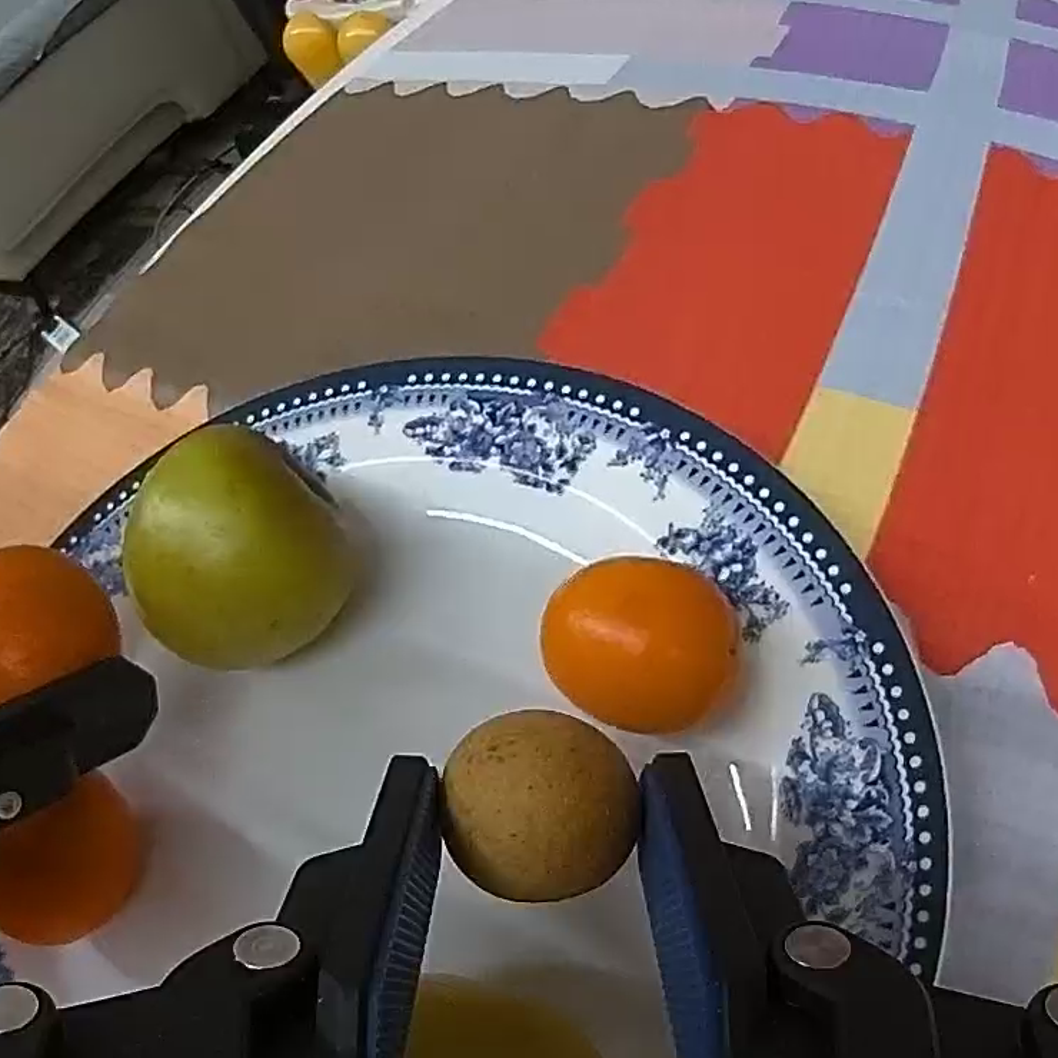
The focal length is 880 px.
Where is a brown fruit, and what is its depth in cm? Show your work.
Location: (539, 808)
Edges: (541, 709), (541, 902)
Size in pixels = 902 - 709 = 193 px
Physical size ≈ 2.5 cm
Depth = focal length * physical size / size in pixels = 880 * 2.5 / 193 = 11.4 cm
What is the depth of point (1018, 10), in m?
0.282
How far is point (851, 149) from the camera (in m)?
0.244
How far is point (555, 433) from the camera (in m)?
0.191
